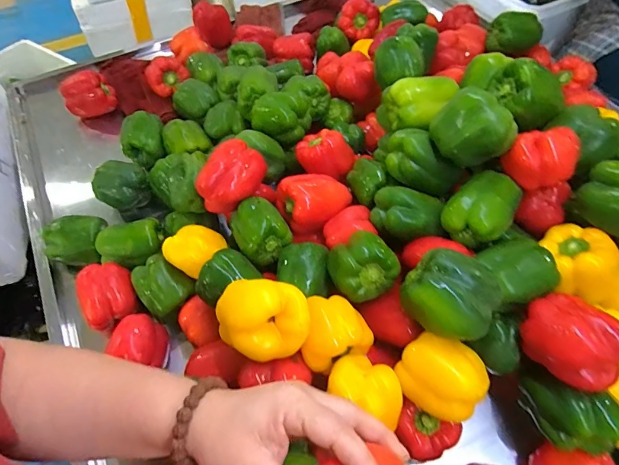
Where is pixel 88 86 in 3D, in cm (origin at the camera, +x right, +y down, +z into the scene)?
(-43.9, -29.0, 79.4)

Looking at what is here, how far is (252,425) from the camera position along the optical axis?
25.6 centimetres

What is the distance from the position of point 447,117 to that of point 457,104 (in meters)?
0.017

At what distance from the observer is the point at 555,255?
1.518ft

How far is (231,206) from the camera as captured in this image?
21.54 inches

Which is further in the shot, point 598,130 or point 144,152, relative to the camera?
point 144,152

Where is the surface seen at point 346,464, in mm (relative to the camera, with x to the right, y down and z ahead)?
(22, 139, 240)

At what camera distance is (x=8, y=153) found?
902 mm

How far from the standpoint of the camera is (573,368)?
385 mm

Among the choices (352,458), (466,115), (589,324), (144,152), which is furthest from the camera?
(144,152)

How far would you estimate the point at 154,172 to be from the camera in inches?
25.66

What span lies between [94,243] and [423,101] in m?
0.511

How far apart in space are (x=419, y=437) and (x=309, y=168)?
377 millimetres

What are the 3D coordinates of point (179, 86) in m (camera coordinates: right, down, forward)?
(-0.253, -0.285, 0.781)

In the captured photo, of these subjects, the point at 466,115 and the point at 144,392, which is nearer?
the point at 144,392

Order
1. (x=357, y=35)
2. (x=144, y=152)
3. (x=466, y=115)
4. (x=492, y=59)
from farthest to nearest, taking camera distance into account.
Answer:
(x=357, y=35)
(x=144, y=152)
(x=492, y=59)
(x=466, y=115)

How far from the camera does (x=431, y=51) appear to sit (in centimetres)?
70.1

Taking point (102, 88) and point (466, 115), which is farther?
point (102, 88)

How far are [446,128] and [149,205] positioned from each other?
50.8 cm

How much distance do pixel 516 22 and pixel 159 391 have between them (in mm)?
860

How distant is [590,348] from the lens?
0.376 m

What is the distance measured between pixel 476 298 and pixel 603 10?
828mm

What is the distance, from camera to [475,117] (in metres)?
0.439
